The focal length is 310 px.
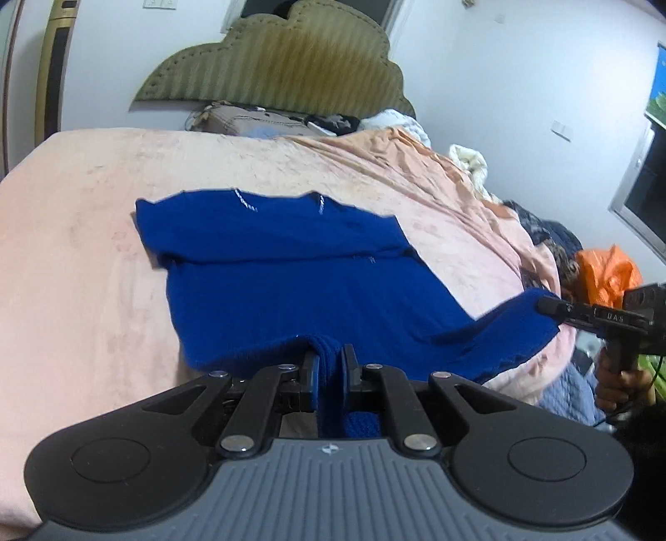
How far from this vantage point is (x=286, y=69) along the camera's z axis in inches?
56.81

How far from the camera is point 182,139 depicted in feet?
2.159

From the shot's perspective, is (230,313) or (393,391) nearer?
(393,391)

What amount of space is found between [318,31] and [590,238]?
2.015m

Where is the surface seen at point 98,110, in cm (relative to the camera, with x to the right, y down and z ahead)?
(-112.3, -79.8, 100.4)

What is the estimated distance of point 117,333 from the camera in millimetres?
216

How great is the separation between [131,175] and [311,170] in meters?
0.416

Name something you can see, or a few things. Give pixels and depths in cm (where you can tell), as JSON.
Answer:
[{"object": "orange bag", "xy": [607, 271]}, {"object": "padded olive headboard", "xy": [274, 63], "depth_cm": 137.8}, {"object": "bed", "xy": [83, 250], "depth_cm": 27.1}, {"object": "blue knit garment", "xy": [291, 283], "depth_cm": 35.2}]

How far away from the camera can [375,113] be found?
79.75 inches

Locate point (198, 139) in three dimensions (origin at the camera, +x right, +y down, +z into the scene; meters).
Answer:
(-0.343, -0.353, 0.686)

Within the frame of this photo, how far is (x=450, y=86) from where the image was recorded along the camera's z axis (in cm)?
205.8

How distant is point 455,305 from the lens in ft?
1.371

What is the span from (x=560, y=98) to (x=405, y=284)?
207.2 cm

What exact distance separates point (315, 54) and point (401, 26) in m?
0.813

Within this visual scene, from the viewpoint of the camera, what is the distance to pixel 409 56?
6.154 feet

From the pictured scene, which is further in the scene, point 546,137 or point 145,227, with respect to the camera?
point 546,137

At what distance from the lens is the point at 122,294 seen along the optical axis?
0.826ft
